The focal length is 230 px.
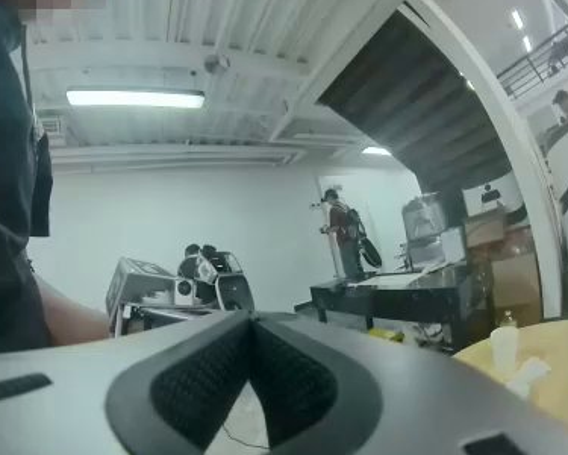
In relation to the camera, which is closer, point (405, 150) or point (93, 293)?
point (93, 293)

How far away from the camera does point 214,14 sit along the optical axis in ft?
4.074

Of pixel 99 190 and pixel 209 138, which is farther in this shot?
pixel 209 138

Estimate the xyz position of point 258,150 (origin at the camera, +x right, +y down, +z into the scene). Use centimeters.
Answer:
(-34.4, -106.3, 303.8)

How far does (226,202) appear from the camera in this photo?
3.126 meters

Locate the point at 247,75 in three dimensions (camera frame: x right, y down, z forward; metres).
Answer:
(-0.334, -1.548, 1.996)

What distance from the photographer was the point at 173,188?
2.815m

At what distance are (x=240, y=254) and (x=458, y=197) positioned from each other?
2640 millimetres

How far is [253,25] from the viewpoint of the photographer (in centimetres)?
144.0

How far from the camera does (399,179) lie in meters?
5.054

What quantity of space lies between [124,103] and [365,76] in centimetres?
237.0

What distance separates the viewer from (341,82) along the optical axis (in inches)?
86.49

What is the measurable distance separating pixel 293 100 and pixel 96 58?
1.981 metres

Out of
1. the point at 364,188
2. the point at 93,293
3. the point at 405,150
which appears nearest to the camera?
the point at 93,293

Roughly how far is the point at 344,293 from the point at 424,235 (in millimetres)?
1461

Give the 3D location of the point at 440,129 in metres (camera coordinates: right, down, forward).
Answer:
(1.888, -1.088, 2.350)

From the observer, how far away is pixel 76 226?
2.137 meters

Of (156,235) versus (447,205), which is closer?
(447,205)

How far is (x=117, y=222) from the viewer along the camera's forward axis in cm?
240.3

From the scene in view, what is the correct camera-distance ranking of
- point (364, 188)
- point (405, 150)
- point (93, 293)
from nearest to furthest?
point (93, 293)
point (405, 150)
point (364, 188)

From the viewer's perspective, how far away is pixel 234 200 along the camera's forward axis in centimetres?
318.1

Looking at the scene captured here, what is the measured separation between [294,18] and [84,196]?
3.114m

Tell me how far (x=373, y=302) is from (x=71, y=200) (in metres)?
3.352
